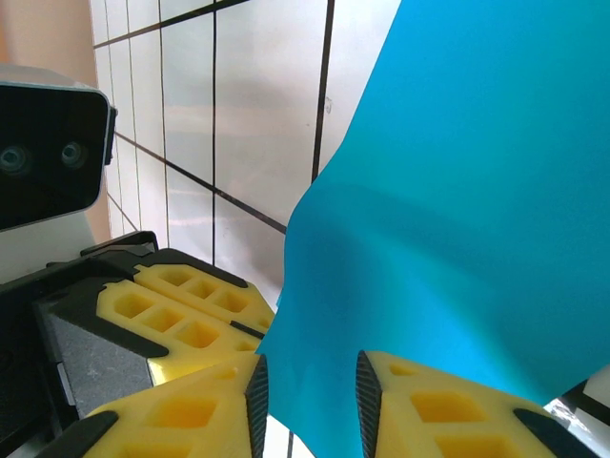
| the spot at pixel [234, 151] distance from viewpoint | 8 inches |
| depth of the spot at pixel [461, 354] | 4 inches |
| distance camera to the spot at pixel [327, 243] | 6 inches |
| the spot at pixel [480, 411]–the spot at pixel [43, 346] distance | 5 inches |
